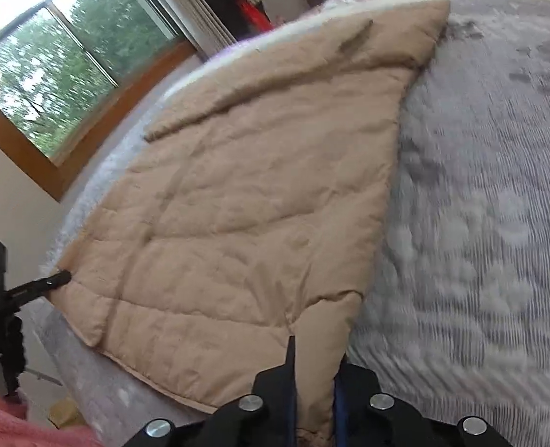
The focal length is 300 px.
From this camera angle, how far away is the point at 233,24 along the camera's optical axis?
2.073m

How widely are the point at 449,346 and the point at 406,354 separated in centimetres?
2.1

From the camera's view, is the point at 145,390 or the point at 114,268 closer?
the point at 145,390

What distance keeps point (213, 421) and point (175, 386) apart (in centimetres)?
11.6

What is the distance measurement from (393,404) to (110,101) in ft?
6.577

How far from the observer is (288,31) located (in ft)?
2.179

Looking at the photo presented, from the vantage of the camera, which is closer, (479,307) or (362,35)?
(479,307)

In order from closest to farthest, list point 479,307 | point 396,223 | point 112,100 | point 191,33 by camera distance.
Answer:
point 479,307 < point 396,223 < point 112,100 < point 191,33

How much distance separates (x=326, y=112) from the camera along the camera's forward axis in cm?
23.7

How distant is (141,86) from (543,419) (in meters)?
2.135

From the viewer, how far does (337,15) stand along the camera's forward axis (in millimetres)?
570

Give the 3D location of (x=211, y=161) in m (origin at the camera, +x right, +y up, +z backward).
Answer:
(-0.063, 0.062, -0.293)

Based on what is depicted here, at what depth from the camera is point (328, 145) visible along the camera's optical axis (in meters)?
0.205

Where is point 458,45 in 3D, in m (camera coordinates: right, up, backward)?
(0.197, 0.218, -0.258)

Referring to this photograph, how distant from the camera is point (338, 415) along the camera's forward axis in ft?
0.231

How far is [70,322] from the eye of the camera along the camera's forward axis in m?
0.291

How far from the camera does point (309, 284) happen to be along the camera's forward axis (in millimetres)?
133

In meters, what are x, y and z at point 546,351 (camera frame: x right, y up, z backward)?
(0.115, -0.051, -0.081)

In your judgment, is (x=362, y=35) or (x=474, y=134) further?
(x=362, y=35)

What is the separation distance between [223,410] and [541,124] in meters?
0.245

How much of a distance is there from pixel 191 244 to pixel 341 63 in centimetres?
22.8

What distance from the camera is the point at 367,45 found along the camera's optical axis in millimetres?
282

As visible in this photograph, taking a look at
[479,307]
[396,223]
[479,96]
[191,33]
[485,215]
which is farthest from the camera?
[191,33]
